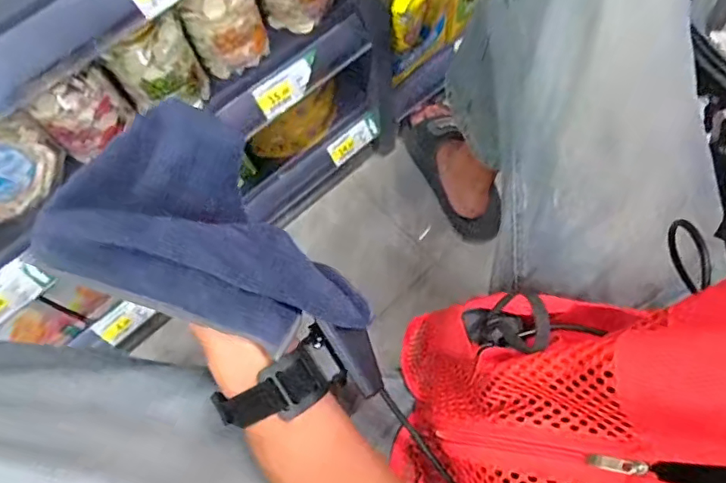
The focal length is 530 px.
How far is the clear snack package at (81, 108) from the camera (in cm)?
52.6
